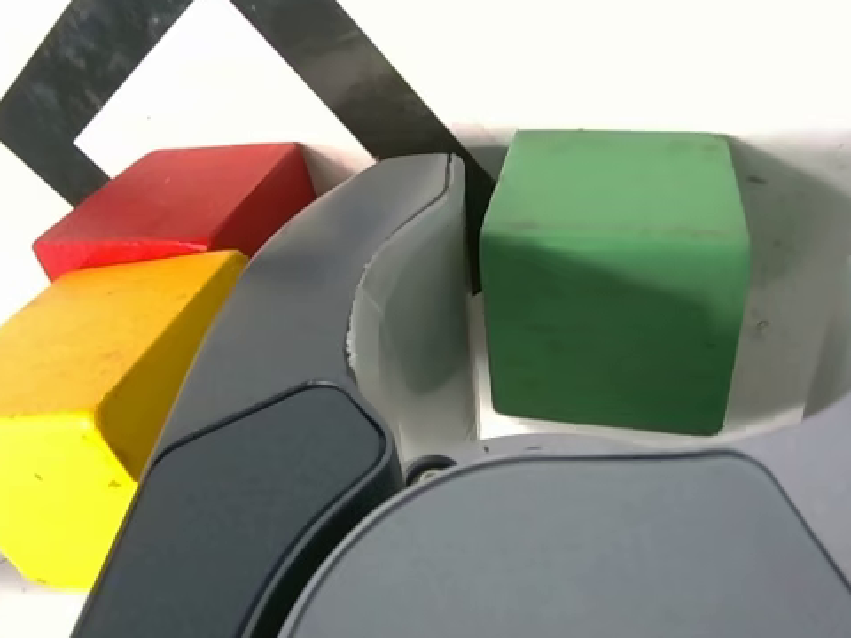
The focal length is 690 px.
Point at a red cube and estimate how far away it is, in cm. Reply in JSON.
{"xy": [178, 199], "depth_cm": 13.5}
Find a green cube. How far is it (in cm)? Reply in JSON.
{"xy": [614, 279], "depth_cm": 10.6}
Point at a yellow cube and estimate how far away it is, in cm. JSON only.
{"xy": [55, 394], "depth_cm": 9.2}
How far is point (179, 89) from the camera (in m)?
0.152
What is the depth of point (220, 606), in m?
0.056
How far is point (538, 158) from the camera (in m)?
0.126
